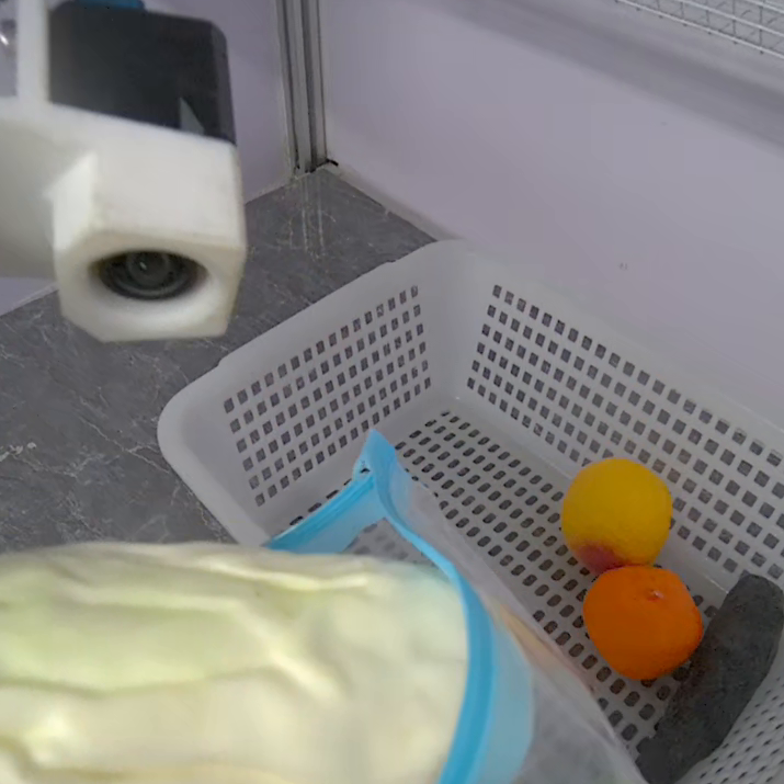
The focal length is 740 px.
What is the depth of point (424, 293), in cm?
51.7
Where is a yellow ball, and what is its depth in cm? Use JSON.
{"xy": [614, 509], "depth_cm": 42.1}
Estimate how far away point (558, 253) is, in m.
0.639
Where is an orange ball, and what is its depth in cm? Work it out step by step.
Pixel: (644, 618)
Edges: (593, 644), (690, 595)
Apparent span = sqrt((690 - 593)^2 + (644 - 595)^2) = 109 px
Real span ≈ 5.6 cm
Distance = focal length * real span / apparent span = 740 * 5.6 / 109 = 38.0 cm
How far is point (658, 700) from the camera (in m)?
0.407
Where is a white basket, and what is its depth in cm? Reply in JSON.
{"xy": [446, 354], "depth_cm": 54.4}
